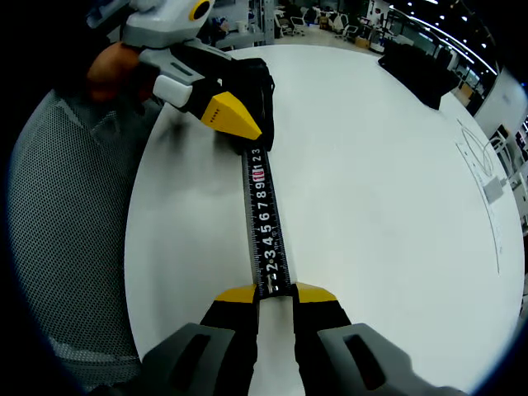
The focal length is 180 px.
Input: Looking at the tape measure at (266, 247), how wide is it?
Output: About 2.4 centimetres, judging by the image.
